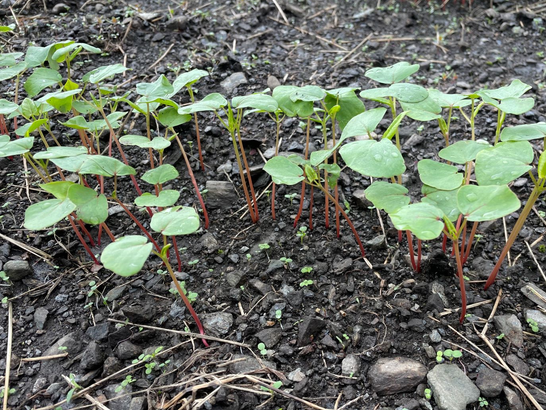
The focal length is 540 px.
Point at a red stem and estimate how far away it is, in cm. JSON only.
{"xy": [82, 239], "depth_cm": 31.9}
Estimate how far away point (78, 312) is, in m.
0.297
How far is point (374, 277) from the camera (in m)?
0.313
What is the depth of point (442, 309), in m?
0.292
